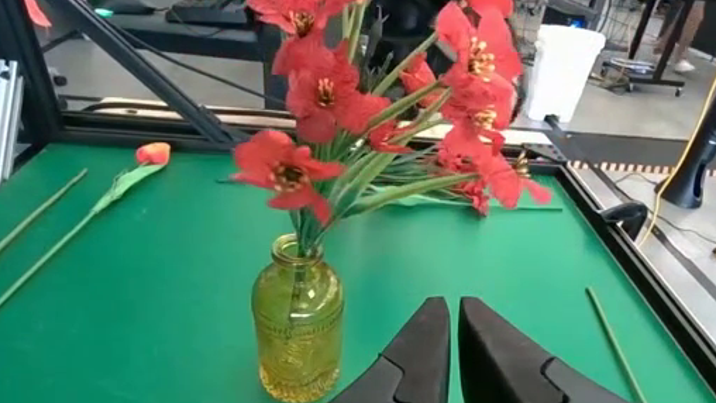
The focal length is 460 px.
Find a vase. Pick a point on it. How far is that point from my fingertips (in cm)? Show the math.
Where the fingertips would meet: pixel (455, 319), depth ≈ 10.9 cm
Vase: pixel (296, 293), depth ≈ 29.3 cm
Ahead = object depth − fingertip depth = 29.3 − 10.9 = 18.4 cm
Right of the fingertips ≈ -8.4 cm
Down from the fingertips ≈ 1.5 cm
Total distance = √(ahead² + right² + down²) = √(18.4² + (-8.4)² + 1.5²) = 20.3 cm
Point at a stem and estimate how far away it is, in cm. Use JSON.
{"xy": [58, 245], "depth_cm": 44.8}
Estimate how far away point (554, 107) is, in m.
3.515
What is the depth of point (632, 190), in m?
2.750
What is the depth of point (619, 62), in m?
4.729
